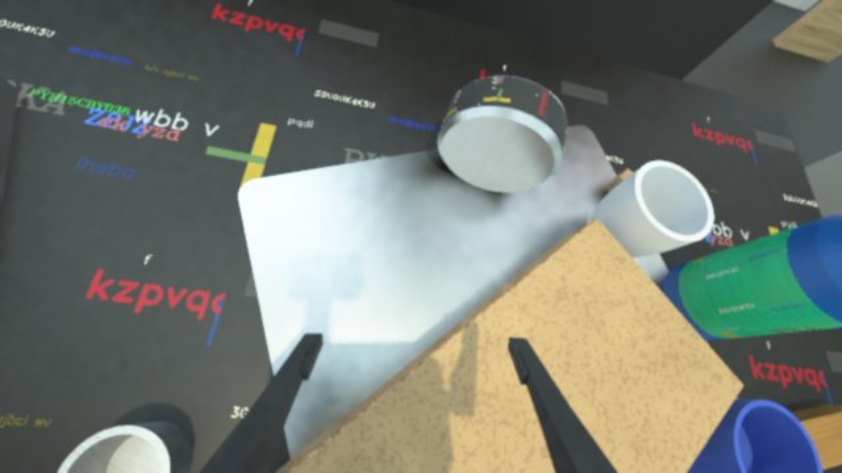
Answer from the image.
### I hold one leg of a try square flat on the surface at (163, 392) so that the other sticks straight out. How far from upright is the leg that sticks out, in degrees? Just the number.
0

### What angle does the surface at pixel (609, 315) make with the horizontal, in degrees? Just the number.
0

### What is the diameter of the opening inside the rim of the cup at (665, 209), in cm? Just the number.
5.0

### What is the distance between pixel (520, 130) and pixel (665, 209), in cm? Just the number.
13.7

